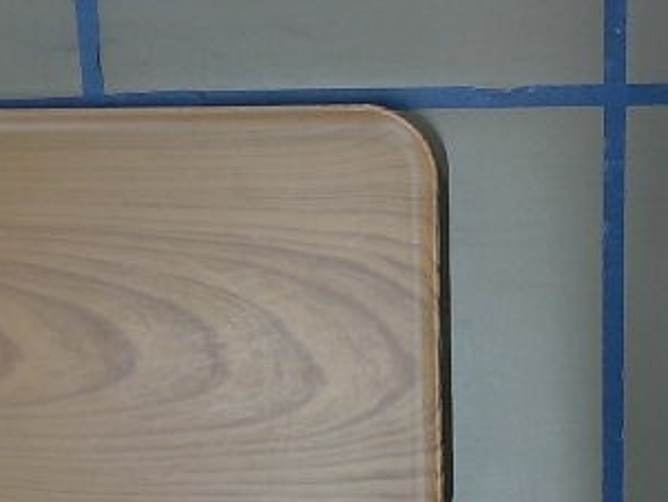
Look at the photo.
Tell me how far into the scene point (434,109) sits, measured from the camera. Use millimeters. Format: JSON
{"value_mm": 473}
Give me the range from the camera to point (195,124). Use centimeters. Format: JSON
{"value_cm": 49.4}
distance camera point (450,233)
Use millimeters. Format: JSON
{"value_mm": 479}
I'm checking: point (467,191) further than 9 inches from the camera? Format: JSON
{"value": true}
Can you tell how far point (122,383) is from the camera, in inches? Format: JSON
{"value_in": 20.3}
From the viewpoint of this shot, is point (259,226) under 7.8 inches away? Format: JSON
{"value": false}
